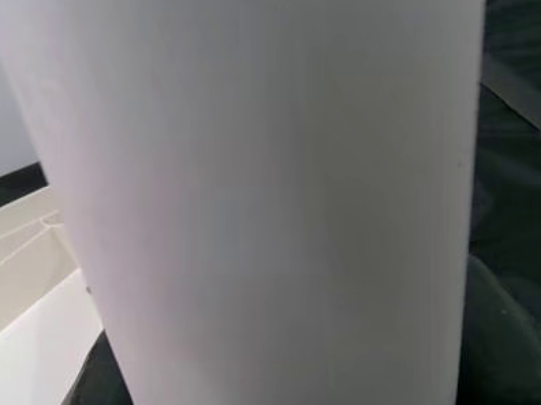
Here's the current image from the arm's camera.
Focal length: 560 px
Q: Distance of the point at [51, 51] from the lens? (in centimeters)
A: 5.0
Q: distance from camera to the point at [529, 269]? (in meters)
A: 0.241
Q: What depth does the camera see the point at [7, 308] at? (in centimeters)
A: 29.2
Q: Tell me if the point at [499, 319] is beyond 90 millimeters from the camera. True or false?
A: False
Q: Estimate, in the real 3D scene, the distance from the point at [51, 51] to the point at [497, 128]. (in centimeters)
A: 36.6
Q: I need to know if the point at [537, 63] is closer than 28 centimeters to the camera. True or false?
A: False
